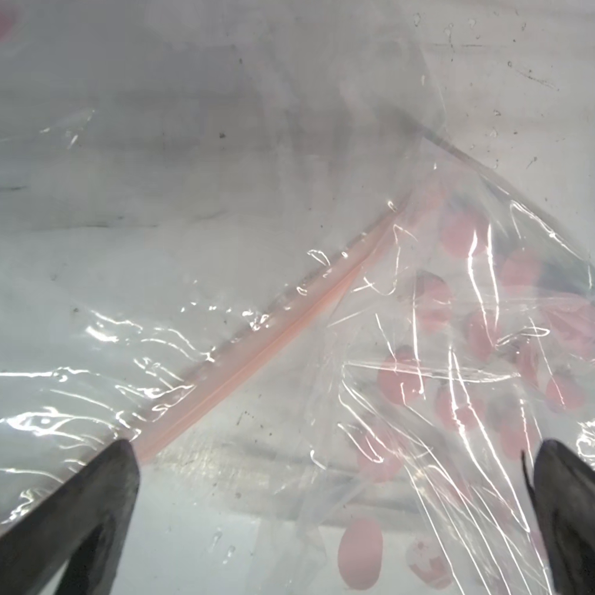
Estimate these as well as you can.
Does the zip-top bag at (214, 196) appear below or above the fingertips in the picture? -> above
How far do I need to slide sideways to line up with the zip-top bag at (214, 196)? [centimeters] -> 5.5 left
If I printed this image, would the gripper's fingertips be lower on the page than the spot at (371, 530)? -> no
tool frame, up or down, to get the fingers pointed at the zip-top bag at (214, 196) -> up
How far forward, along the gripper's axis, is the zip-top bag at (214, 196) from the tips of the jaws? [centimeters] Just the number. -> 9.5
